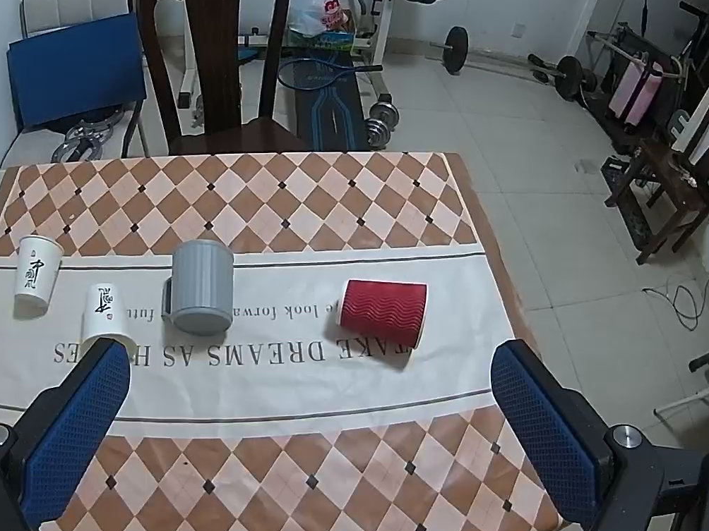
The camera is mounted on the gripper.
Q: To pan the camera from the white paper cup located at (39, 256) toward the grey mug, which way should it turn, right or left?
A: Right.
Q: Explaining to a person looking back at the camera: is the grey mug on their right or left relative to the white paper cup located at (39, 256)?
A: Left.
